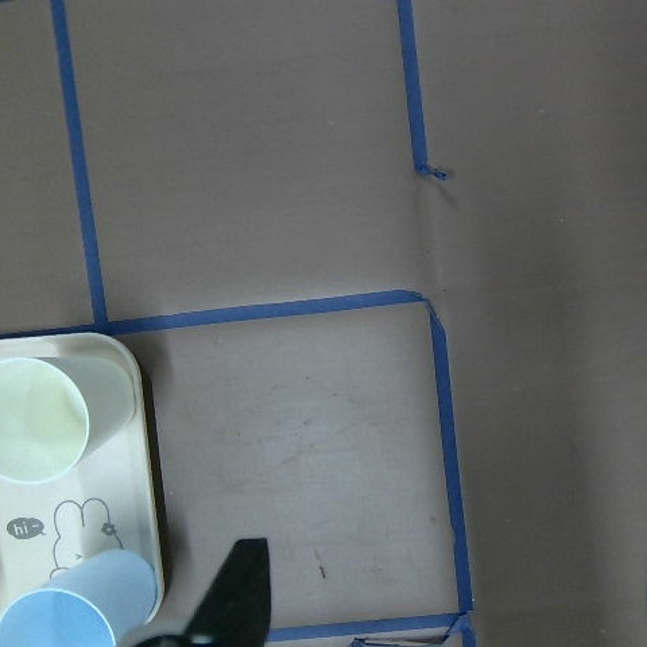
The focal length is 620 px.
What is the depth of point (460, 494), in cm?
45.1
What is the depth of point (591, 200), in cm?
43.3
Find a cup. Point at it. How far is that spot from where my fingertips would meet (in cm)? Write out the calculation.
Where the fingertips would meet: pixel (465, 550), depth ≈ 16.0 cm
Cup: pixel (95, 603), depth ≈ 38.3 cm
Forward = object depth - fingertip depth = 38.3 - 16.0 = 22.3 cm
Right of the fingertips ≈ -21.0 cm
Down from the fingertips ≈ 11.3 cm
Distance = sqrt(forward^2 + right^2 + down^2) = sqrt(22.3^2 + (-21.0)^2 + 11.3^2) = 32.6 cm
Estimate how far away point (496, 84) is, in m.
0.429
